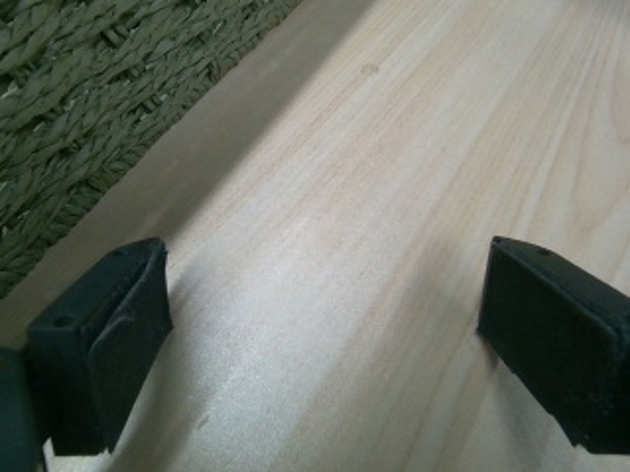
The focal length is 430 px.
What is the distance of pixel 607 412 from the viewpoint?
0.065 meters

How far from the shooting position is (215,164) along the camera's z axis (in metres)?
0.125

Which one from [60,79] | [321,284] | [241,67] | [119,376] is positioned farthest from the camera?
[241,67]

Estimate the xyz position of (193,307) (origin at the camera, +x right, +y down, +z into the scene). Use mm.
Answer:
(-30, 18, 103)

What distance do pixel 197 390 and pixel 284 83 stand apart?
0.330 ft

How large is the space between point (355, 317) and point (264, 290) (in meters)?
0.023

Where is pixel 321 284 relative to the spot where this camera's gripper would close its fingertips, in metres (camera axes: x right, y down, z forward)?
(0.000, 0.005, -0.005)

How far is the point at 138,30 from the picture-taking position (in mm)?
100

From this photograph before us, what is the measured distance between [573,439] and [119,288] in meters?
0.077

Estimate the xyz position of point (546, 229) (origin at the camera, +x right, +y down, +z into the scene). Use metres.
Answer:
(0.064, -0.002, 0.123)

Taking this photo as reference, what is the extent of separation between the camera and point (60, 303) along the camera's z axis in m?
0.063

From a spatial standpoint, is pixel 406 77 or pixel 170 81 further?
pixel 406 77

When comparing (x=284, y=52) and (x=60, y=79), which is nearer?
(x=60, y=79)

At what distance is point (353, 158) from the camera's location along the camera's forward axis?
0.427 feet

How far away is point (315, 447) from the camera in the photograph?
0.091 m

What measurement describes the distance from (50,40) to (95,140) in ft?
0.089

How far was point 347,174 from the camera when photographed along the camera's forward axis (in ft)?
0.416

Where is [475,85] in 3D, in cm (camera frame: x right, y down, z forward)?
(5.5, -5.2, 15.0)

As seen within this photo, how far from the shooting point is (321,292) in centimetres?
10.8

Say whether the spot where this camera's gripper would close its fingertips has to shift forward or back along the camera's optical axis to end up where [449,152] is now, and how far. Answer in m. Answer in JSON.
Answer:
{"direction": "forward", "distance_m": 0.020}

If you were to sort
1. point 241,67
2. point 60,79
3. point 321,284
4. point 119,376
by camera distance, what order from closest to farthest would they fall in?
point 119,376, point 60,79, point 321,284, point 241,67

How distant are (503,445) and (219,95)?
124 mm

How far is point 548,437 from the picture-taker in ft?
0.315

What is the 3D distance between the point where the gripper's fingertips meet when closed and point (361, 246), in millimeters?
12

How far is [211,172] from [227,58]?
0.140 ft

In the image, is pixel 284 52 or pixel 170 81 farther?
pixel 284 52

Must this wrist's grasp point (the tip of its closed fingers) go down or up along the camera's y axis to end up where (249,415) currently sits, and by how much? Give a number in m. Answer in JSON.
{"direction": "down", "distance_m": 0.032}
